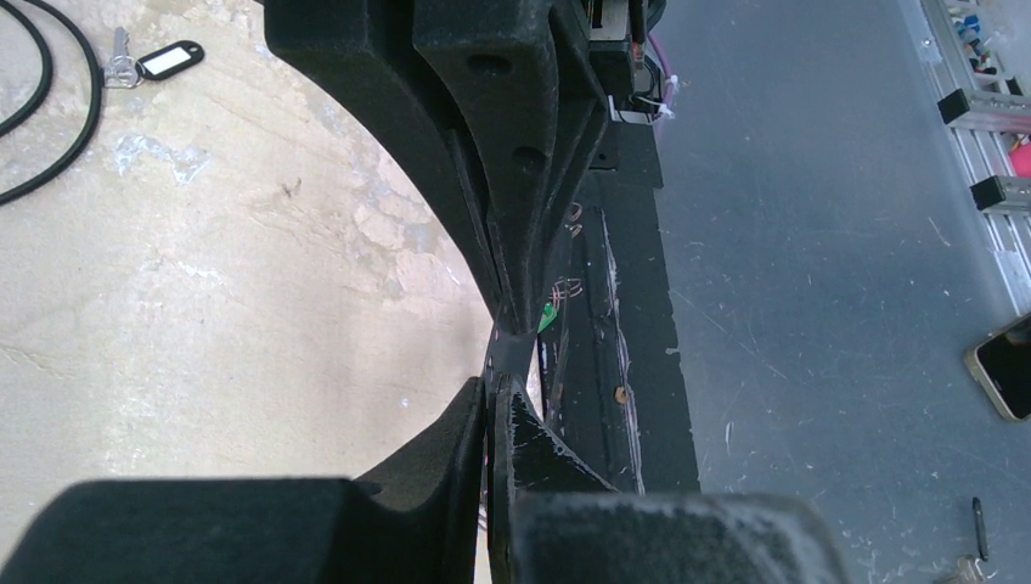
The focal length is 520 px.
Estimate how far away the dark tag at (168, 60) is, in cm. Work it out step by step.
Actual span: about 4.7 cm
Edges: (138, 74), (201, 47)
Span in the image = sqrt((201 - 138)^2 + (74 - 47)^2) = 69 px
Distance = focal length * actual span / span in the image = 520 * 4.7 / 69 = 35.4 cm
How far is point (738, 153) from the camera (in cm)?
49.6
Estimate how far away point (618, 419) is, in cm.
38.1
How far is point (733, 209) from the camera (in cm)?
47.1
